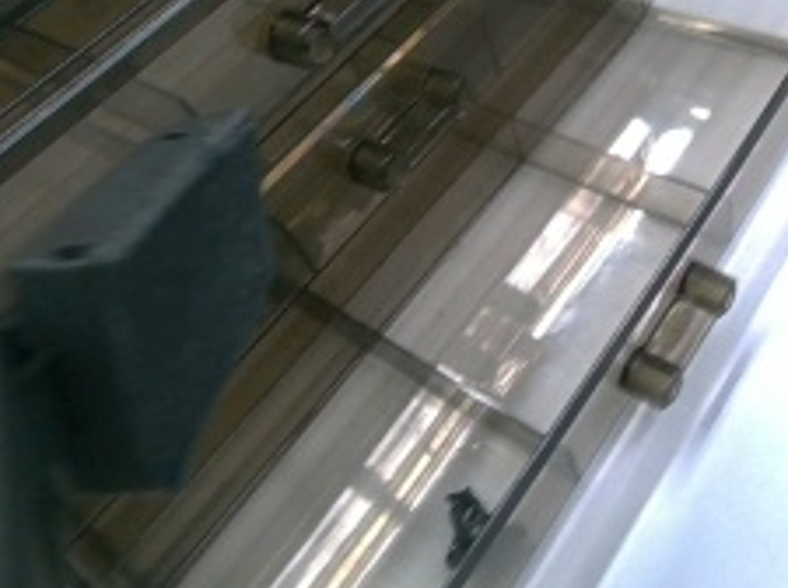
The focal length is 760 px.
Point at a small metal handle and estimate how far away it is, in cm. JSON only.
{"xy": [702, 302], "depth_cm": 16.8}
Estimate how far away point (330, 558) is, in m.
0.165
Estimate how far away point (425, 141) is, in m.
0.173
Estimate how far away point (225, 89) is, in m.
0.139
